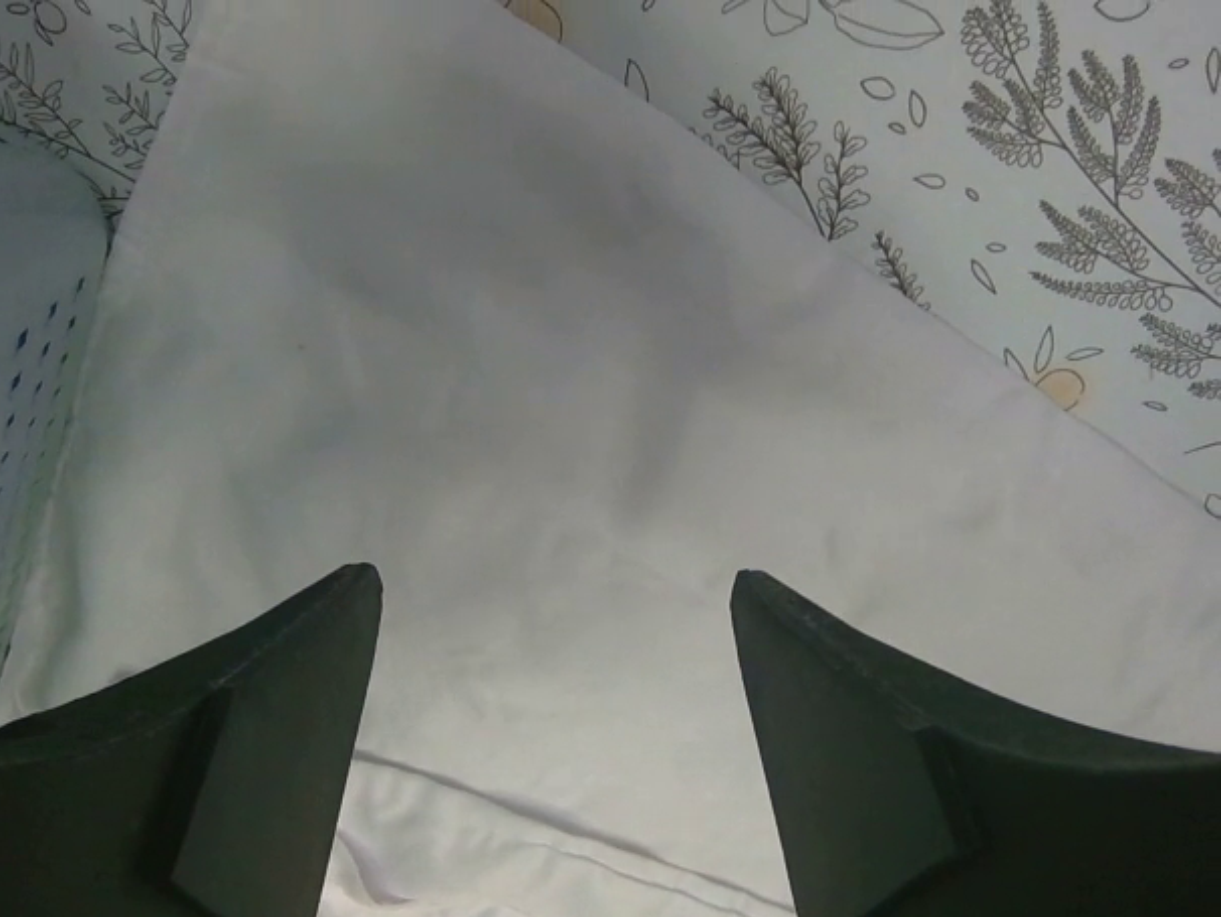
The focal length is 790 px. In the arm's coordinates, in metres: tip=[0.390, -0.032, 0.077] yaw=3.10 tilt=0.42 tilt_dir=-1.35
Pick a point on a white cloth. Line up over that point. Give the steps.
White cloth: pixel (452, 323)
Where the gripper would land: (582, 455)
Gap right in the image ≈ -0.031 m
Gap up in the image ≈ 0.034 m
Image right, in the arm's axes = (cos(yaw), sin(yaw)) = (cos(3.10), sin(3.10)) = (-0.999, 0.042)
Image up, in the arm's axes = (-sin(yaw), cos(yaw)) = (-0.042, -0.999)
Move = gap right · image right + gap up · image up = -0.031 · (-0.999, 0.042) + 0.034 · (-0.042, -0.999) = (0.030, -0.035) m
New position = tip + move = (0.390, -0.032) + (0.030, -0.035) = (0.420, -0.067) m
Distance to move = √(0.030² + (-0.035)²) = 0.046 m
Already lined up (within 0.02 m)? 0.046 ≥ 0.02, so no
